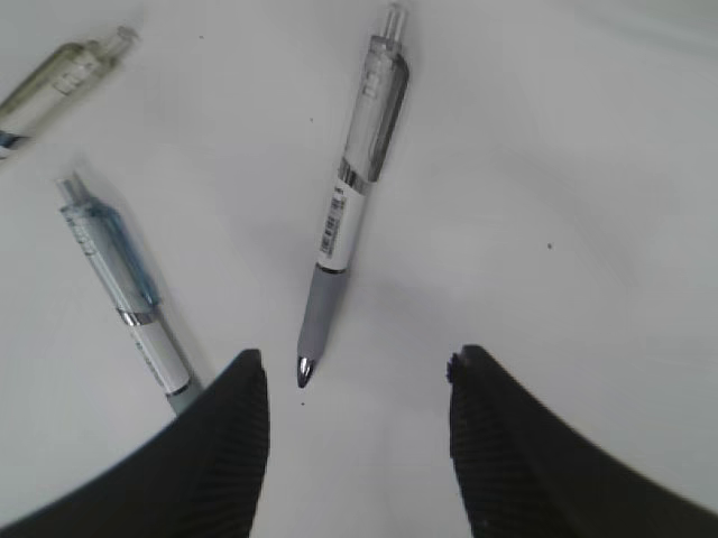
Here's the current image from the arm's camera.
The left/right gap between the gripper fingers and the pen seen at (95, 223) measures 9.5 cm left.
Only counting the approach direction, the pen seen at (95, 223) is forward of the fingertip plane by 9.5 cm.
